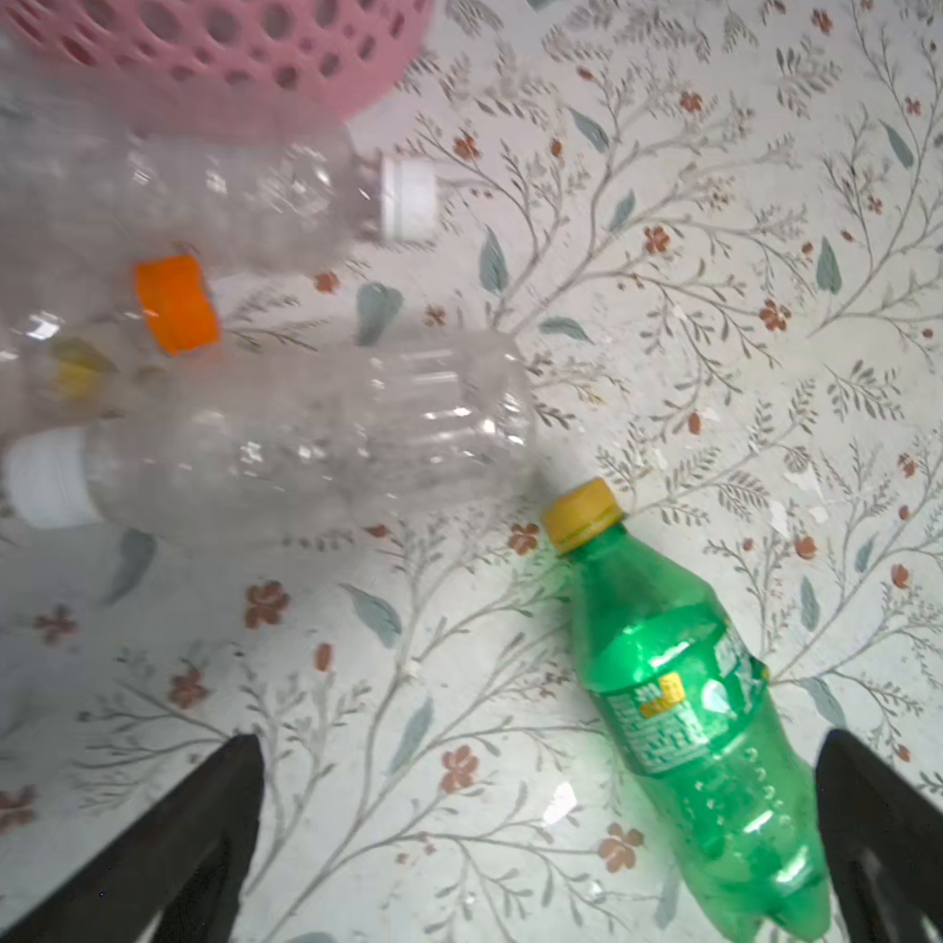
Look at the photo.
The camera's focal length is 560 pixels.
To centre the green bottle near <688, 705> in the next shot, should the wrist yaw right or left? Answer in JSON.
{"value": "right"}
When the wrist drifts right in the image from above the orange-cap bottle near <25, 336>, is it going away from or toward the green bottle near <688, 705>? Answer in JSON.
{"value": "toward"}
